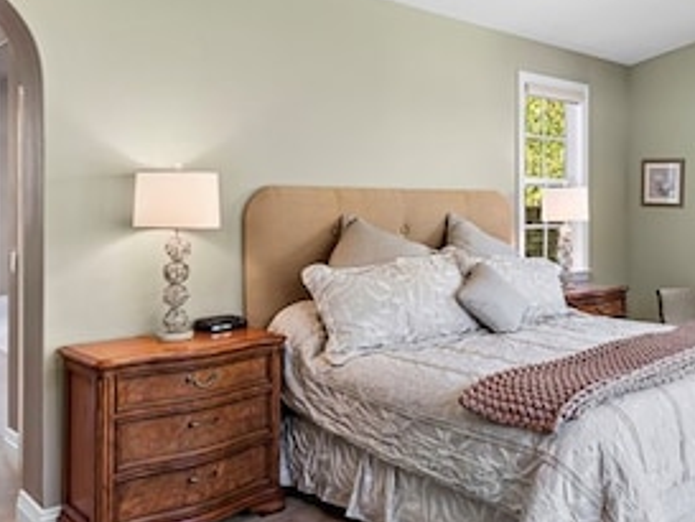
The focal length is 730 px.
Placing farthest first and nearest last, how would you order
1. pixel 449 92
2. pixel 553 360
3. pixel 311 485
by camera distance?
pixel 449 92
pixel 311 485
pixel 553 360

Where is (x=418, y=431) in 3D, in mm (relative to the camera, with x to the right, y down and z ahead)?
(284, 632, 2790)

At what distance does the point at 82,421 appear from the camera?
10.5 ft

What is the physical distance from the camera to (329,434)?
131 inches

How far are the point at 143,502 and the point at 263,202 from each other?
4.76 feet

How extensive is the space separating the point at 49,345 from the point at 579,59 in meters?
4.05

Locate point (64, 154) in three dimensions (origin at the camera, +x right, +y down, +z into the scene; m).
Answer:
(-1.11, -0.45, 3.34)

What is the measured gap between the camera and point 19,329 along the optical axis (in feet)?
13.3

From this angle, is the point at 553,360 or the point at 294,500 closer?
the point at 553,360

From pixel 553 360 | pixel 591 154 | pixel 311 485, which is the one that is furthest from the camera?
pixel 591 154

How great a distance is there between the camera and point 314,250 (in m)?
4.00

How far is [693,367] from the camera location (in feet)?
9.09

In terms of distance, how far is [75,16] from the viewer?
3.32 m

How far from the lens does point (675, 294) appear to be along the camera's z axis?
5215mm

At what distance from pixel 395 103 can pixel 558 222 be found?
1.62 m

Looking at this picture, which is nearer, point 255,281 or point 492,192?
point 255,281

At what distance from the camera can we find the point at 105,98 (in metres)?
3.41

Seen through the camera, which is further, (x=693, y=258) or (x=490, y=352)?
(x=693, y=258)

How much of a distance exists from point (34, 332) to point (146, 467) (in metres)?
0.80

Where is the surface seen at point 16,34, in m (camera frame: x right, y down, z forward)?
(-1.29, -0.93, 3.32)

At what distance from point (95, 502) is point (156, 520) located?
0.23 metres

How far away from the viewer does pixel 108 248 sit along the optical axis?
348 centimetres

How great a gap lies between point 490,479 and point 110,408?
1430mm
